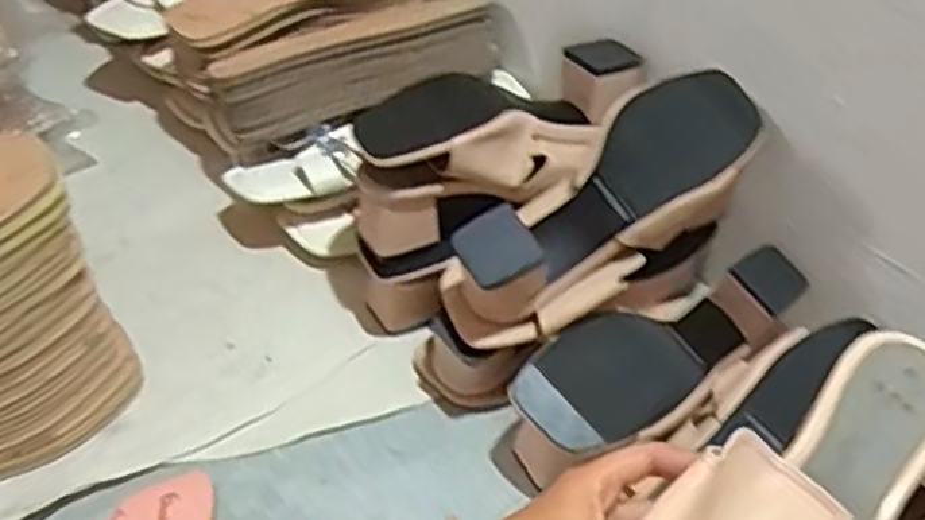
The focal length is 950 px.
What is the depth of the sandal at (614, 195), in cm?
62.8
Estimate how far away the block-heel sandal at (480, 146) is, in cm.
70.0
